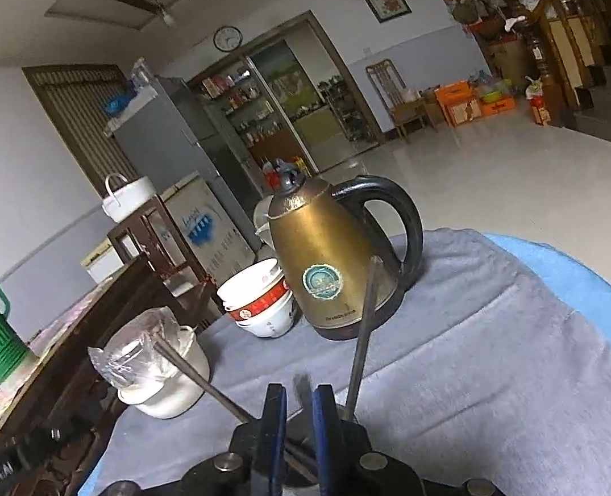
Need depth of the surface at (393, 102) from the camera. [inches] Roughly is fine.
Around 162 inches
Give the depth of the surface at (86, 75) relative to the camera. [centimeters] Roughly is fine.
Around 269 centimeters
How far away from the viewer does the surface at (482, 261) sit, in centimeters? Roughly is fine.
Around 48 centimeters
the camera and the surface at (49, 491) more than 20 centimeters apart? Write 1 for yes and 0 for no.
1
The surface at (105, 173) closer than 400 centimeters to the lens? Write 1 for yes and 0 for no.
1
